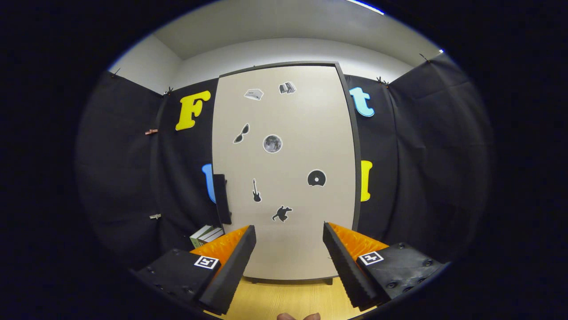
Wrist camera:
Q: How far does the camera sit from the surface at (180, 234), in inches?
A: Somewhere near 29.1 in.
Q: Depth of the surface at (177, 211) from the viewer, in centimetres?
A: I'd estimate 75.9 cm.
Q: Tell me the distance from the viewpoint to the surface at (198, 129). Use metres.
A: 0.776 m.
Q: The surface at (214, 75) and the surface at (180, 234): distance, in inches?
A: I get 57.0 in.
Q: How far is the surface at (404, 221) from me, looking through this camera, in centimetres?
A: That's 75.4 cm.
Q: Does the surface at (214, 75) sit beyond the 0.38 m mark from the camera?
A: Yes
